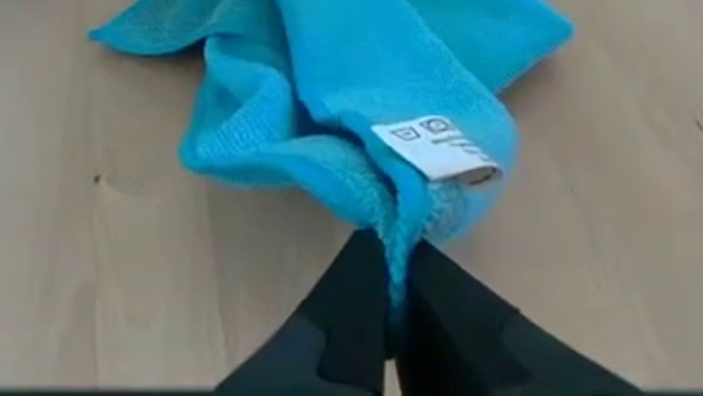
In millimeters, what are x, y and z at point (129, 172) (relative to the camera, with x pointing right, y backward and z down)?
(-94, -261, -11)

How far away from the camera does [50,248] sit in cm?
24.7

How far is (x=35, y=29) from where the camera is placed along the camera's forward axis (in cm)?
30.1

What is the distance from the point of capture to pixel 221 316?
0.231 metres

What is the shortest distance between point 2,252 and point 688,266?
10.36 inches

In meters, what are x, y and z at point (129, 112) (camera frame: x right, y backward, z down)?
(-0.100, -0.275, -0.039)

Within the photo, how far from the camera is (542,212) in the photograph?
0.244 metres

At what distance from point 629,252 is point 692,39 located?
0.113 meters

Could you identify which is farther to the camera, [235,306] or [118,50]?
[118,50]

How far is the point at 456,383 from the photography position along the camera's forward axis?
6.5cm

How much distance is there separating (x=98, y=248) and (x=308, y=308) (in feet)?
0.640

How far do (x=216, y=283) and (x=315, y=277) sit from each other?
0.038m

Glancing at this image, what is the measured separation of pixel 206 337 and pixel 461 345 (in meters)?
0.177

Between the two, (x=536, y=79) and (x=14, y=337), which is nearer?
(x=14, y=337)

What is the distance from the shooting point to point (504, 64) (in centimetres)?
25.7

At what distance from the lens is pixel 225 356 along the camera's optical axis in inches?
8.84

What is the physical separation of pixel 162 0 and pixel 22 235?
12.5 centimetres

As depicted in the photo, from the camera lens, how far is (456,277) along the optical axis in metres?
0.084

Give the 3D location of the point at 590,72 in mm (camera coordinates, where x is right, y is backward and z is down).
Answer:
(105, -272, -56)

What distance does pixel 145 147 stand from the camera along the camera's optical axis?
0.873 ft

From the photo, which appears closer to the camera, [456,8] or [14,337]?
[14,337]
